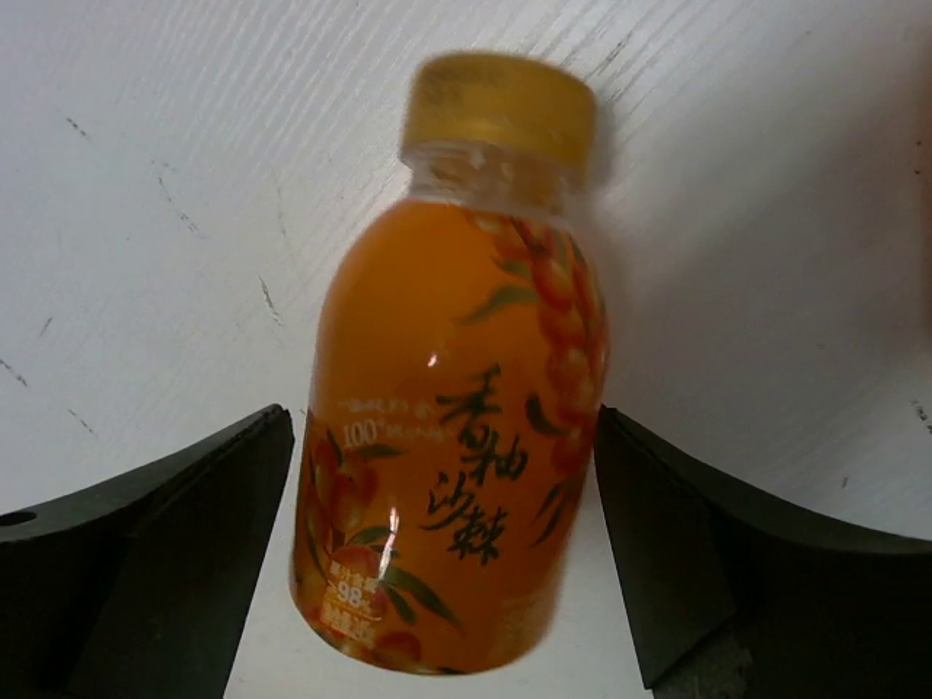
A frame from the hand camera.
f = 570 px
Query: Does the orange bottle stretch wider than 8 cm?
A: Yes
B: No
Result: B
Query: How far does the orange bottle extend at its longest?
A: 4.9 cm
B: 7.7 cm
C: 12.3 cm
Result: C
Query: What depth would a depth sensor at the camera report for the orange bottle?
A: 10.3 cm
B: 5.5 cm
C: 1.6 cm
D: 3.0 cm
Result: A
